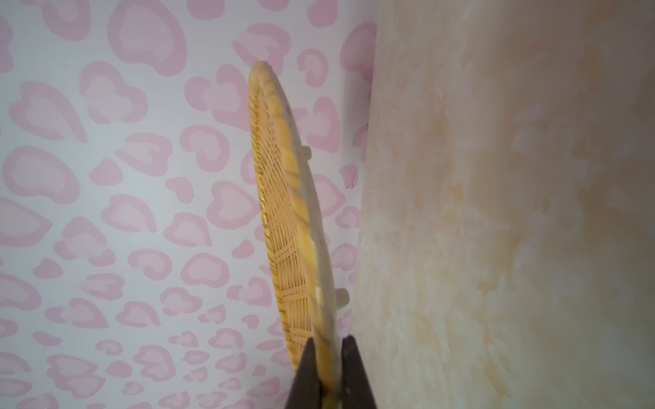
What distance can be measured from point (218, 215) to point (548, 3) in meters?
0.382

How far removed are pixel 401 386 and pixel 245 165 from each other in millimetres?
320

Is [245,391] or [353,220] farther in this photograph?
[245,391]

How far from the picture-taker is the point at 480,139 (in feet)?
0.519

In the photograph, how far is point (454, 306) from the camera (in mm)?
192

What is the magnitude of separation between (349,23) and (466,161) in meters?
0.228

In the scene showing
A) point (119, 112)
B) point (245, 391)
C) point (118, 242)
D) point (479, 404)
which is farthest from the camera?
point (245, 391)

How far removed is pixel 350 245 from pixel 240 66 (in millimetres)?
302

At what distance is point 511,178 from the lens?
140 millimetres

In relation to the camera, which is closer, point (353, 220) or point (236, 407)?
point (353, 220)

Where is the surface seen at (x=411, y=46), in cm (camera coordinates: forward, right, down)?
(22.2, 7.3, -12.7)

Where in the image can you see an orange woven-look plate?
(288, 222)

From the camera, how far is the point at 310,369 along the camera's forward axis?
7.5cm

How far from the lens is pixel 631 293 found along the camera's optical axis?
95 mm

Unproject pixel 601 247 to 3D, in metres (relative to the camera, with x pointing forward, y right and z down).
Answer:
(0.103, 0.112, 0.017)

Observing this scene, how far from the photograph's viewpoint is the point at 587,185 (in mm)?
107

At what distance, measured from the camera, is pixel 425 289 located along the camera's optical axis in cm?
22.9

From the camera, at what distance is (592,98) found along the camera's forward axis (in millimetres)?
103
